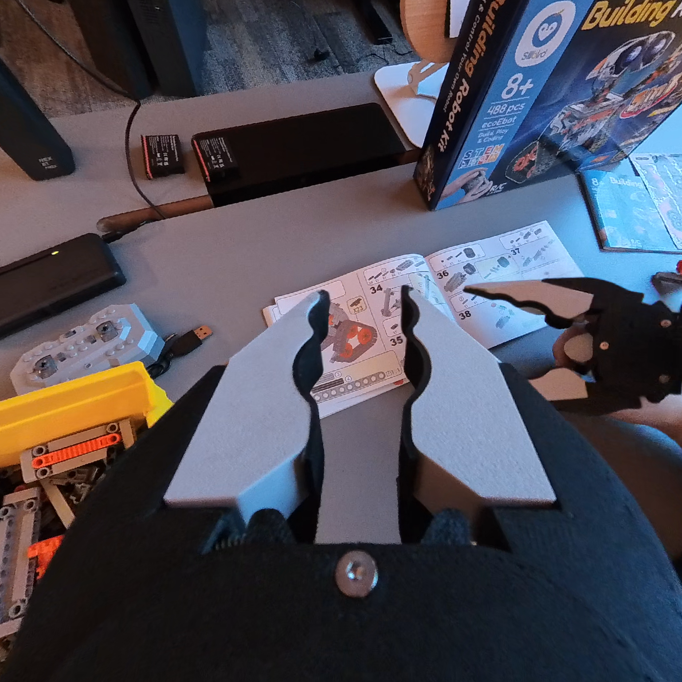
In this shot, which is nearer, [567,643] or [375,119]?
[567,643]

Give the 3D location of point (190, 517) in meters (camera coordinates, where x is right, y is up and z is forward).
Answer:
(-0.025, -0.030, 0.065)

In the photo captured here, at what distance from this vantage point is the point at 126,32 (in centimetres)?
123.7

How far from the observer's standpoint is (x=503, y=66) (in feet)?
0.859

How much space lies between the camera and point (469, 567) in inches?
2.00

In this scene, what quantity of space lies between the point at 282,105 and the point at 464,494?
1.772 ft

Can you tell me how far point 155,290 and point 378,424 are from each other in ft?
0.849

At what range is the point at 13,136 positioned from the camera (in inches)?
14.15

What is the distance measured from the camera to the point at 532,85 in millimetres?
287

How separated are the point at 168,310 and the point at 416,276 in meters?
0.253

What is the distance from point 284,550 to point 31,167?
19.84 inches

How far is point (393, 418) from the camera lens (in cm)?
34.2

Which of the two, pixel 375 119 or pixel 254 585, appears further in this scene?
pixel 375 119

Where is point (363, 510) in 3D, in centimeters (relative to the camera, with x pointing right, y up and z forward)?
(2.3, -14.6, 31.5)

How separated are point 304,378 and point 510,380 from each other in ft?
0.176

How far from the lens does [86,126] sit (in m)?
0.439

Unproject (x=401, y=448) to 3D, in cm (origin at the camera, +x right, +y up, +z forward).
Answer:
(1.4, -2.4, 8.0)

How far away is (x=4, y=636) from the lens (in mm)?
258

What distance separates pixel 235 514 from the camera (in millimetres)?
66

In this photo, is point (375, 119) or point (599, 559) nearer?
point (599, 559)

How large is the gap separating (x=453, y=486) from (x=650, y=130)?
60.1cm
